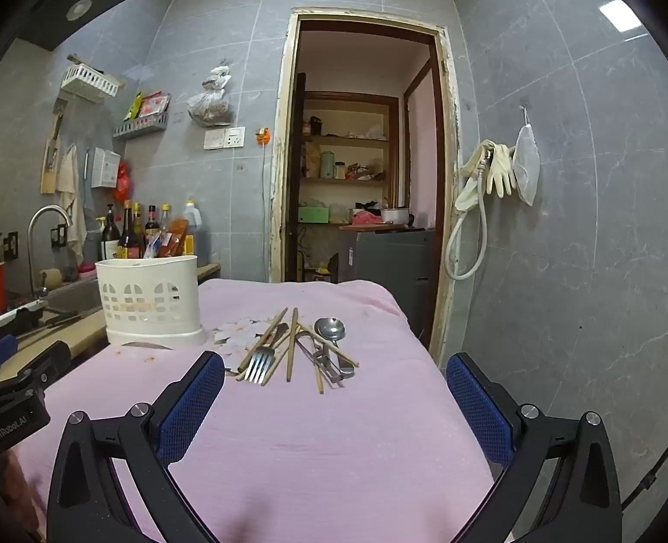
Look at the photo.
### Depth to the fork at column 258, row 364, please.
around 309 mm

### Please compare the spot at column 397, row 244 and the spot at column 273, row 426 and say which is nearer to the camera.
the spot at column 273, row 426

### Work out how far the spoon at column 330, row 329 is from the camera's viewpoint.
around 410 mm

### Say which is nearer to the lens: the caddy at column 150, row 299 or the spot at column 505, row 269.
the caddy at column 150, row 299

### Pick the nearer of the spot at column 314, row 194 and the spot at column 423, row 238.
the spot at column 423, row 238

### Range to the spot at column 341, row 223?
around 2196 mm

